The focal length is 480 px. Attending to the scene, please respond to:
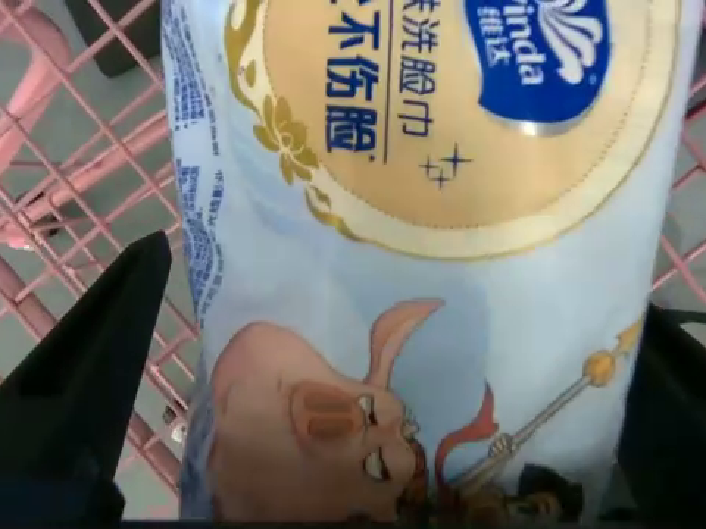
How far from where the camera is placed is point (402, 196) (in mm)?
64

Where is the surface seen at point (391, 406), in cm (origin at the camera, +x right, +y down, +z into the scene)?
(0.5, 1.9, 6.6)

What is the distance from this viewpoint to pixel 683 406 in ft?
0.26

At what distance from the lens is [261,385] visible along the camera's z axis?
0.228 feet

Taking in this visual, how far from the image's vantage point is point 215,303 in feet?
0.24

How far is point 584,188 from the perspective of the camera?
0.07 metres

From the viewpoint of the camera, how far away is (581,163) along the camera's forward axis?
0.211 feet

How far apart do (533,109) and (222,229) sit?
0.04m

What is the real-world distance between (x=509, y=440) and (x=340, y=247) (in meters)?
0.03

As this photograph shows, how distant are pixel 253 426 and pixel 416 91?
0.169 ft

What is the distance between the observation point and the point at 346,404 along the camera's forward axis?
6.7 cm

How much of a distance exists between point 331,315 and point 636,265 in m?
0.04

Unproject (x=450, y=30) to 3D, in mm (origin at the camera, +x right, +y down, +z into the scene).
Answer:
(12, -30, 63)

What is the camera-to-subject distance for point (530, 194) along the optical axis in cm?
6.3

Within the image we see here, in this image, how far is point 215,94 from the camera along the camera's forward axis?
0.225 ft

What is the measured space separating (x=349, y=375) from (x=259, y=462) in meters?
0.02

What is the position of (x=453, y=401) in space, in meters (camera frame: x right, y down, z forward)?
(0.013, 0.018, 0.066)
